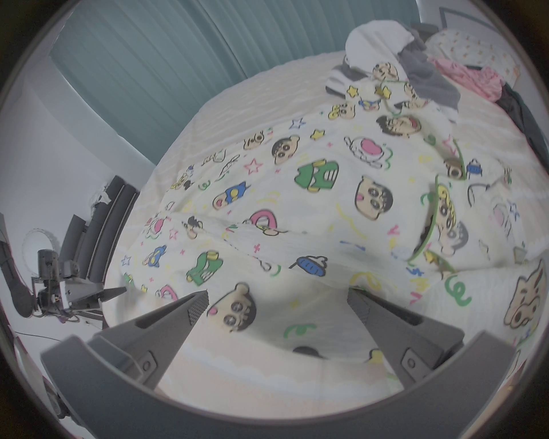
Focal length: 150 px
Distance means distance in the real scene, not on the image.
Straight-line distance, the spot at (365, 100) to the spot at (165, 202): 43.3 cm.
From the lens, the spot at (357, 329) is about 8.2 cm away.
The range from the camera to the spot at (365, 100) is 17.9 cm.
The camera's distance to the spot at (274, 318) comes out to 10.6 cm.
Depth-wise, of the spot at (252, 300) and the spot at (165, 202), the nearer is the spot at (252, 300).
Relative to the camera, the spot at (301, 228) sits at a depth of 13.9 cm.
